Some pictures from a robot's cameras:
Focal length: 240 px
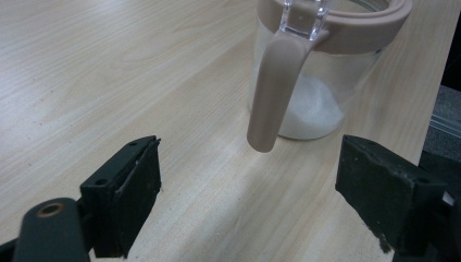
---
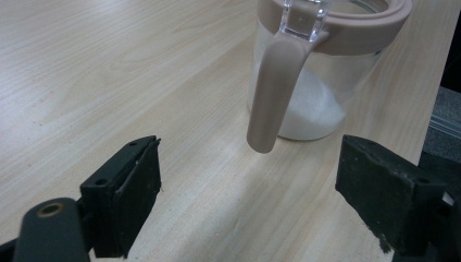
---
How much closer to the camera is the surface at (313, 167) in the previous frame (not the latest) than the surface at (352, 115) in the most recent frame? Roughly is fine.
3 cm
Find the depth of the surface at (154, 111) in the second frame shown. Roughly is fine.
about 19 cm
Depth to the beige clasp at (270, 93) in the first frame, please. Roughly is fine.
about 11 cm
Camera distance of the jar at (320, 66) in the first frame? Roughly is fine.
about 13 cm
